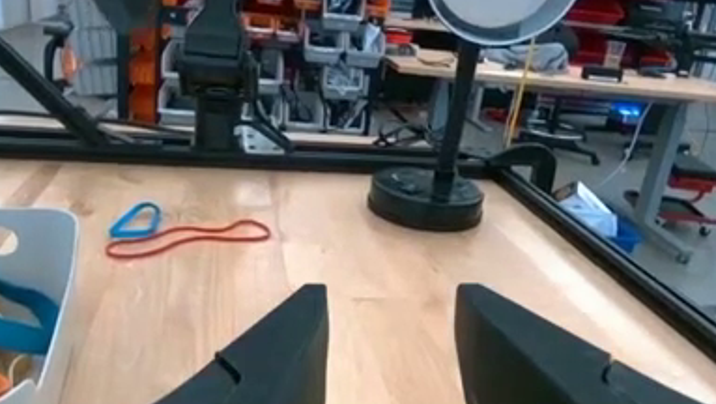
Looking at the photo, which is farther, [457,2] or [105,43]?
[105,43]

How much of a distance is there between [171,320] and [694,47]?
3.240 meters

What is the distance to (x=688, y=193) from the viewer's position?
3.119 m

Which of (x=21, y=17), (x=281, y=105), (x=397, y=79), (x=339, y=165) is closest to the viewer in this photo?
(x=339, y=165)

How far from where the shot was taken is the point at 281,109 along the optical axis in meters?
2.362

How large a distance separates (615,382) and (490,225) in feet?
1.956

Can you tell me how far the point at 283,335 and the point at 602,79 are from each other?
264.9 centimetres

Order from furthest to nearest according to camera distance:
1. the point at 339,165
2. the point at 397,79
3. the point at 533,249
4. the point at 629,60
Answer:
the point at 629,60, the point at 397,79, the point at 339,165, the point at 533,249

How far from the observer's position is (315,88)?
2378mm

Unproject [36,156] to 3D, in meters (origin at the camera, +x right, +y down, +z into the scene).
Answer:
(-0.373, -0.053, 0.686)

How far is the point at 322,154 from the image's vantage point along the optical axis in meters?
0.774

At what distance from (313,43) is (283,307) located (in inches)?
89.50

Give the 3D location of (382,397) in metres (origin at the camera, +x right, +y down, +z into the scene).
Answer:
(0.014, 0.118, 0.369)

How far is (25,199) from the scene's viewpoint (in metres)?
0.578

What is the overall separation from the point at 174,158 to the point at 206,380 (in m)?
0.685

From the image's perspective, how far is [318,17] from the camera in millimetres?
2238

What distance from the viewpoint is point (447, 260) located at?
0.562 metres

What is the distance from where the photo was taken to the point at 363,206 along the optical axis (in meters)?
0.668

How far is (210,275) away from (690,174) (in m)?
2.987

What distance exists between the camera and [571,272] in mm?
565

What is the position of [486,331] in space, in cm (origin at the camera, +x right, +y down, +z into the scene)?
(1.9, 1.9, 9.0)

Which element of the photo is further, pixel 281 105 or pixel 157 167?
pixel 281 105

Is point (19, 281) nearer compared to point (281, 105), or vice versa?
point (19, 281)
